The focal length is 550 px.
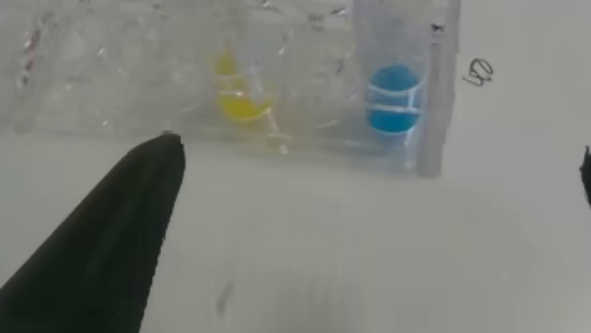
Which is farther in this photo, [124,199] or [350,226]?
[350,226]

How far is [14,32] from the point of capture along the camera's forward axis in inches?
14.02

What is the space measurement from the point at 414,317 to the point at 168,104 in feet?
0.579

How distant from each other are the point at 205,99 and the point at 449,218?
14.7 centimetres

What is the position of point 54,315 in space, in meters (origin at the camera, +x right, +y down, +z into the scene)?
(-0.034, 0.021, 0.078)

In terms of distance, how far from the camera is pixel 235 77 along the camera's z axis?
253 millimetres

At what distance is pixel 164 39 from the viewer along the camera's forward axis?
12.13 inches

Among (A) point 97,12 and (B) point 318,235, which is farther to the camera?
(A) point 97,12

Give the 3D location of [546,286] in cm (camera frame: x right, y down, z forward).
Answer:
(12.2, 5.9, 25.4)

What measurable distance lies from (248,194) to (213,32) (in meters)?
0.094

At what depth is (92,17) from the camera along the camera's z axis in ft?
1.142

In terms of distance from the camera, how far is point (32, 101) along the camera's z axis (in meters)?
0.333

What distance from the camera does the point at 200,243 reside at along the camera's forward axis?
11.25 inches

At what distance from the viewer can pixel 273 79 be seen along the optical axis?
0.263 metres

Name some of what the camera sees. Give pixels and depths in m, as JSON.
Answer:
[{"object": "yellow-liquid tube", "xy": [210, 35], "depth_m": 0.235}]

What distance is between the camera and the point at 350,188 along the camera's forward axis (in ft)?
0.940

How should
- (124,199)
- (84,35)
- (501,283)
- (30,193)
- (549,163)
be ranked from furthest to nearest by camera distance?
(84,35)
(30,193)
(549,163)
(501,283)
(124,199)
